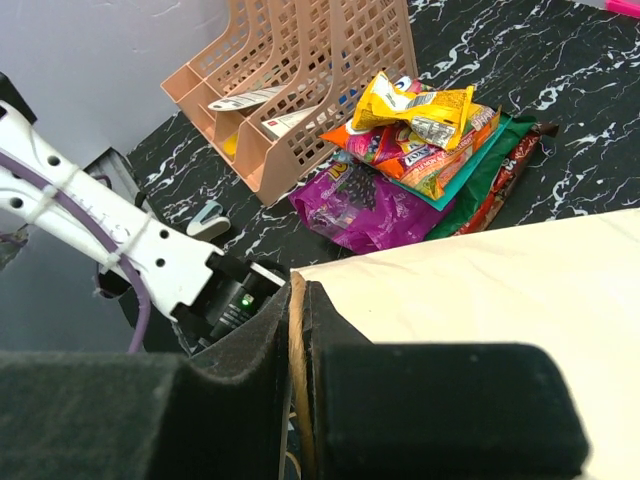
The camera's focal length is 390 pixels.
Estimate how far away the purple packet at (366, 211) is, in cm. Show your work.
True size ≈ 16.4 cm
Endpoints: (302, 187), (425, 234)
Apparent size = √((425 − 302)² + (234 − 187)²) = 132 px
Distance = focal length × true size / apparent size = 390 × 16.4 / 132 = 48.5 cm
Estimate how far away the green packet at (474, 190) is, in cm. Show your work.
True size ≈ 16.3 cm
Endpoints: (441, 237), (528, 116)
Apparent size = √((528 − 441)² + (237 − 116)²) = 149 px
Distance = focal length × true size / apparent size = 390 × 16.3 / 149 = 42.7 cm
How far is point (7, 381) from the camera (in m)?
0.033
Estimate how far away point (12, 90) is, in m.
0.261
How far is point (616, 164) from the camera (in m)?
0.461
